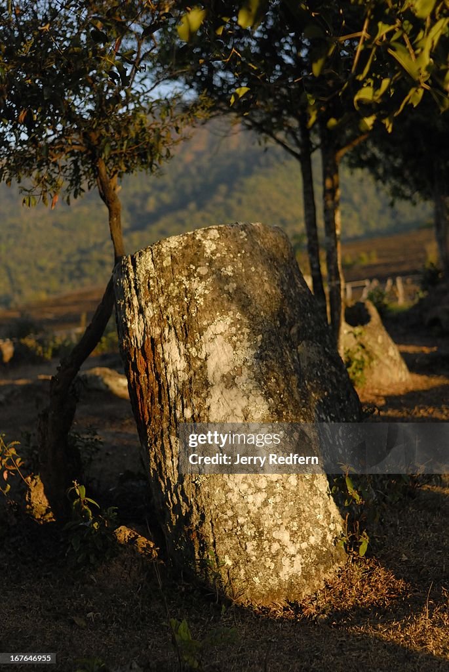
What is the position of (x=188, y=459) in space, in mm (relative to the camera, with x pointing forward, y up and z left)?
(4973, -969, 283)

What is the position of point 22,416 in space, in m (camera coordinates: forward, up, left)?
(12.06, -1.53, 3.84)

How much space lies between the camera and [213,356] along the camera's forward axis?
5.12 m

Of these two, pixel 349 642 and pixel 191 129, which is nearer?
pixel 349 642

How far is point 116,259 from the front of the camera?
21.8ft

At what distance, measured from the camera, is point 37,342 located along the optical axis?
21672 mm

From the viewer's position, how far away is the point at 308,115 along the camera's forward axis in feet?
37.3

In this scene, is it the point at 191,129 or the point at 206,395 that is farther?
the point at 191,129

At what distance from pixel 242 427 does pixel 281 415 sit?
34cm

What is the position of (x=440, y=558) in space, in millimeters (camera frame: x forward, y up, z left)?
(5156, -1810, -1759)

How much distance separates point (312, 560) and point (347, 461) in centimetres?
112

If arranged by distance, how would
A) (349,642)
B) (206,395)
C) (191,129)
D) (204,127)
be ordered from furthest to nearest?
1. (204,127)
2. (191,129)
3. (206,395)
4. (349,642)

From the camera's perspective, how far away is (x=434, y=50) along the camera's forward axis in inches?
141

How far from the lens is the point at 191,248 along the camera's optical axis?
531 cm

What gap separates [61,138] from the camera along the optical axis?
664 centimetres

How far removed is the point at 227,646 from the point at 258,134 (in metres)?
10.4

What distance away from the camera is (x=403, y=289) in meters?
38.8

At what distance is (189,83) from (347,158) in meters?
10.9

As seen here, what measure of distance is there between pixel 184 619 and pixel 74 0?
5.40 m

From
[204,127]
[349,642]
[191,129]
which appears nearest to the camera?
[349,642]

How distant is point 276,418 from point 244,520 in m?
0.82

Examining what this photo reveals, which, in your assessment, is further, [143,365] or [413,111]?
[413,111]

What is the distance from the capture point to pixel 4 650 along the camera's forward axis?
14.1 feet
